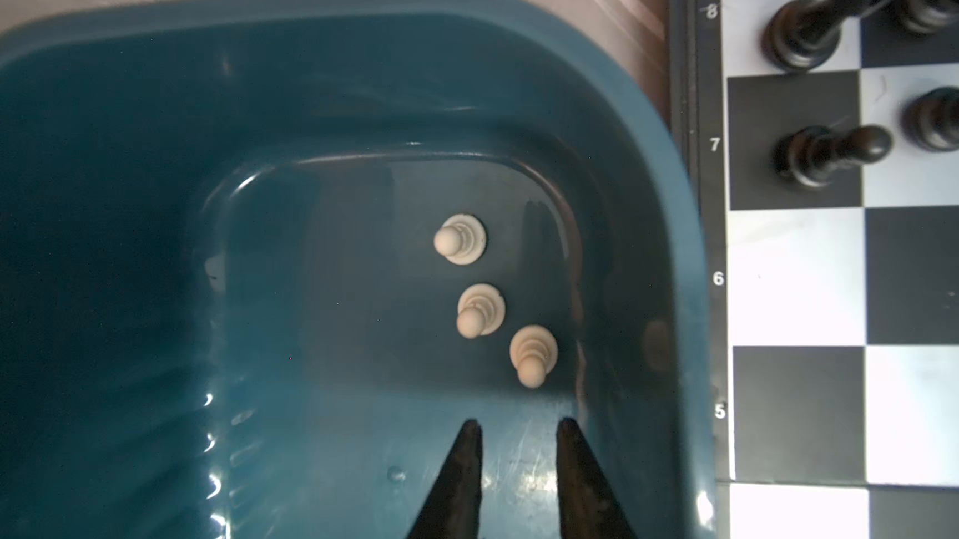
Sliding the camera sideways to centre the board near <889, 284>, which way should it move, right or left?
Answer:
Right
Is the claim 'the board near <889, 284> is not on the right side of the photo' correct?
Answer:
No
